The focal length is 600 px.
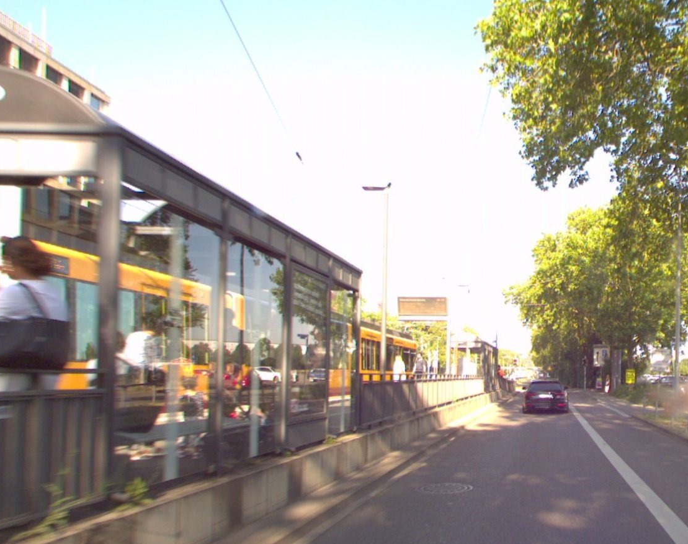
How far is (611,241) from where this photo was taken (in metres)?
18.9

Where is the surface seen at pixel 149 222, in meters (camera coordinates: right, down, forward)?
(-2.11, -0.52, 8.27)

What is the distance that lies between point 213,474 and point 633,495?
4.61 meters

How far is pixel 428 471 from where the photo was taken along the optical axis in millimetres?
9204

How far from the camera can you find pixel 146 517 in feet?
15.3

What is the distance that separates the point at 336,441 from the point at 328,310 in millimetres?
1763

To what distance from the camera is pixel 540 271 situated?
50.6 meters

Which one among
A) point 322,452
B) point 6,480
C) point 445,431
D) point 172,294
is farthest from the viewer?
point 445,431

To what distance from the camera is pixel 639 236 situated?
17869mm

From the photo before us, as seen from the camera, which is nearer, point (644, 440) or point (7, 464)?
point (7, 464)

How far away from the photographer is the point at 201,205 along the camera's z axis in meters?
5.87

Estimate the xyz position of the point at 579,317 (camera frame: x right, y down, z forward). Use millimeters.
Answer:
(22898, 3963, 56085)

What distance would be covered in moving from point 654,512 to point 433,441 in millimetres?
7163

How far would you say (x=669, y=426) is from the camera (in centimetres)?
1379

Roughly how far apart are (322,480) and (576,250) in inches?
1355

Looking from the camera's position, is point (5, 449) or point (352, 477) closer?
point (5, 449)

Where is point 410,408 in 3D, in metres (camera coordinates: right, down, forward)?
(1.45, 2.93, 13.25)

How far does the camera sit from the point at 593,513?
5.69m

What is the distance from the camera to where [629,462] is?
29.5ft

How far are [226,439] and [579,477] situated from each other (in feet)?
15.2

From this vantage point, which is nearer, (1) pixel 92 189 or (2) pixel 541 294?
(1) pixel 92 189

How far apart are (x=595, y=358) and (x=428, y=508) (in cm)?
4906

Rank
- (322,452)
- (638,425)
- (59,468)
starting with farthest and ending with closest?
(638,425), (322,452), (59,468)
